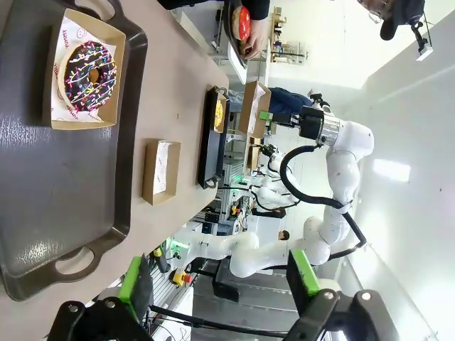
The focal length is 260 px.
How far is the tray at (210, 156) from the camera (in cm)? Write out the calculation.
Real size ~ 39.8 cm
Opposite edges: (209, 187), (218, 88)
Size in the image = sqrt((218 - 209)**2 + (187 - 88)**2) = 99 px
Depth = focal length * real size / size in the image = 260 * 39.8 / 99 = 104.5 cm
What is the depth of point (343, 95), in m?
4.386
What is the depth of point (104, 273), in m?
0.437
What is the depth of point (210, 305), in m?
3.842
